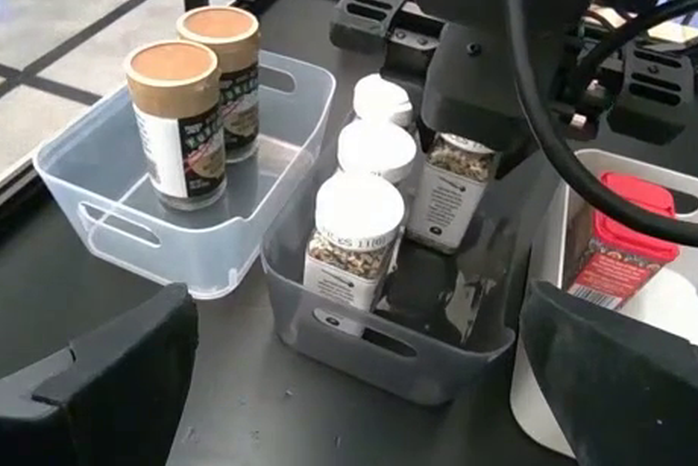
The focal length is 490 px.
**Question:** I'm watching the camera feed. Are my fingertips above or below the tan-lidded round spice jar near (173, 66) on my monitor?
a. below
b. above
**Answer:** a

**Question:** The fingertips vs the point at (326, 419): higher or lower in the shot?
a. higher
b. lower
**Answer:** a

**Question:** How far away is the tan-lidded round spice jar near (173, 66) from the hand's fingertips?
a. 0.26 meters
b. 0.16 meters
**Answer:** a

